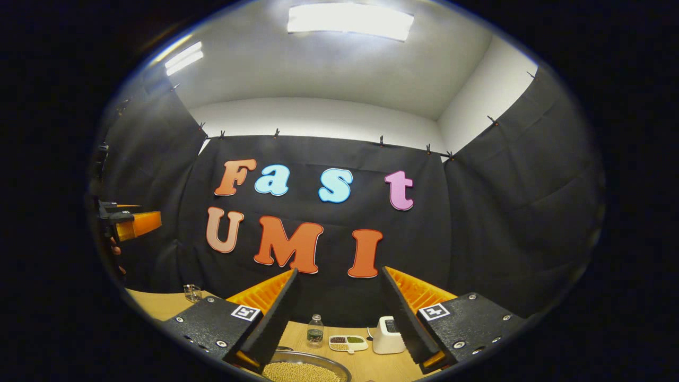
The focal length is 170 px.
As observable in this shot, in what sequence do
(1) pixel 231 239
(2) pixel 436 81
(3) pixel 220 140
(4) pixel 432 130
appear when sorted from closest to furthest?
(1) pixel 231 239 < (3) pixel 220 140 < (2) pixel 436 81 < (4) pixel 432 130

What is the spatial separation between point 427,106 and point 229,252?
276.4 centimetres

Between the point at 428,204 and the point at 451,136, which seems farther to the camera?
the point at 451,136

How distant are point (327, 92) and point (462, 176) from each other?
2.057 meters

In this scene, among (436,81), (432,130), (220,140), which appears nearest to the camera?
(220,140)

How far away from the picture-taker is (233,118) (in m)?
1.765

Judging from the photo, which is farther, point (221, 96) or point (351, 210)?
point (221, 96)

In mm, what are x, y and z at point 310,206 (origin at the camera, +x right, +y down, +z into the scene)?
(-142, 63, 794)

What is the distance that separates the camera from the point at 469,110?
1.267 m

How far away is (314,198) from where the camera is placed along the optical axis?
0.811 m

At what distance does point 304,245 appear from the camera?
73.8cm

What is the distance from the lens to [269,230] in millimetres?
757

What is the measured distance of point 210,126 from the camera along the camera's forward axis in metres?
1.687

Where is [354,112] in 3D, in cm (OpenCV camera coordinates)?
(18.5, -118.3, 192.4)

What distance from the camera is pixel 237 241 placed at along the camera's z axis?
2.442 ft

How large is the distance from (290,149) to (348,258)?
72.7 cm

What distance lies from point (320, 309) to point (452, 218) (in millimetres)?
840

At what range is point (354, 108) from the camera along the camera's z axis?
6.394ft

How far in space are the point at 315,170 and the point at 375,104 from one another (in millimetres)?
1843

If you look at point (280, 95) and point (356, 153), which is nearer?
point (356, 153)

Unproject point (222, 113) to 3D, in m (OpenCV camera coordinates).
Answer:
(-1.714, -1.342, 1.758)

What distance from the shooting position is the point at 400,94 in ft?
5.766

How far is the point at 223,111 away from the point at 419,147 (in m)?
2.767
